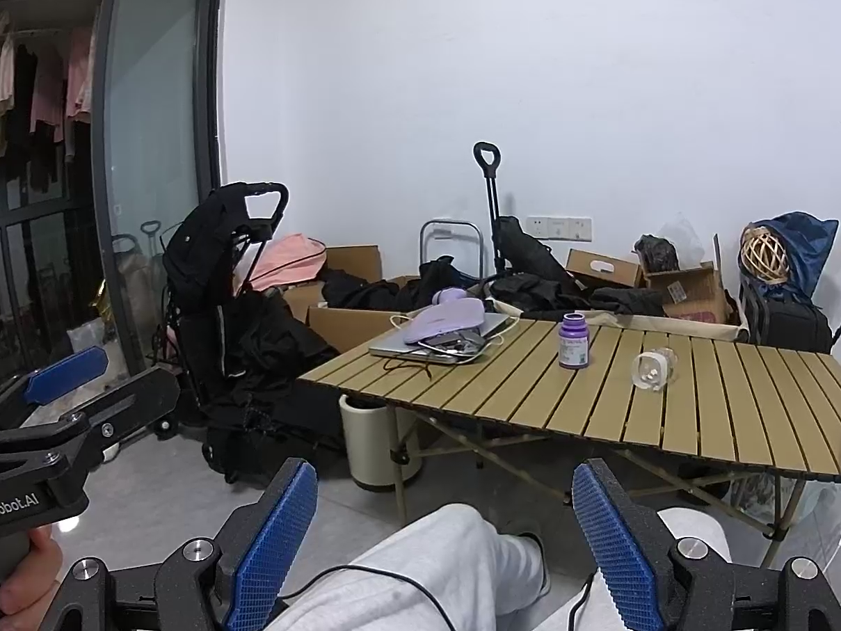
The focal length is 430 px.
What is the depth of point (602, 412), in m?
0.647
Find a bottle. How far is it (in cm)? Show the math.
Pixel: (574, 341)
Edges: (573, 312), (573, 369)
Apparent span = 369 - 312 = 57 px
Real span: about 10.9 cm
Depth = focal length * real span / apparent span = 430 * 10.9 / 57 = 82.2 cm
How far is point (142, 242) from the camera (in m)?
1.531
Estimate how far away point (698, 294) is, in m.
1.047
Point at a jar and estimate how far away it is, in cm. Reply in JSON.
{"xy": [655, 369], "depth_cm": 70.5}
